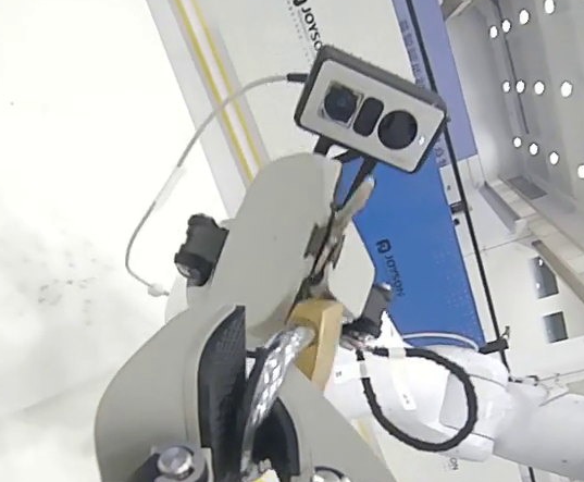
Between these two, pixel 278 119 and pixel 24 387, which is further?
pixel 278 119

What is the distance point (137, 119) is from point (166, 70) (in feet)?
0.54

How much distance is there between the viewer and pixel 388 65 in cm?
303.9

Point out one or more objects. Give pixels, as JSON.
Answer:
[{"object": "key", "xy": [351, 204]}]

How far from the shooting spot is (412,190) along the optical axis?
10.375 feet

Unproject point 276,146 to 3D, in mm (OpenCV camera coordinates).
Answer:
(-95, -558, 3326)

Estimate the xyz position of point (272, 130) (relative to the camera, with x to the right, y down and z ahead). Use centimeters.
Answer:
(-12.0, -64.4, 328.9)

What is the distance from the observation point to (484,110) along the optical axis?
773.5cm

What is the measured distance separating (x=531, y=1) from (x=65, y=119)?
27.066 feet

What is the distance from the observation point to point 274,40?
3129 mm

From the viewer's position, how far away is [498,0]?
24.710ft

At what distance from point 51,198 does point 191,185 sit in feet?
0.97

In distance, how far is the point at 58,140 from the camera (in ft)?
1.48

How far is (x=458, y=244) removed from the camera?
3197 mm

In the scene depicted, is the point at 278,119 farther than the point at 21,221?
Yes

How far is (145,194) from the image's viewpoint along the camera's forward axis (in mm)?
570

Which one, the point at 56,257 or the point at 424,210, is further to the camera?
the point at 424,210

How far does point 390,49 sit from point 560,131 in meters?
5.55
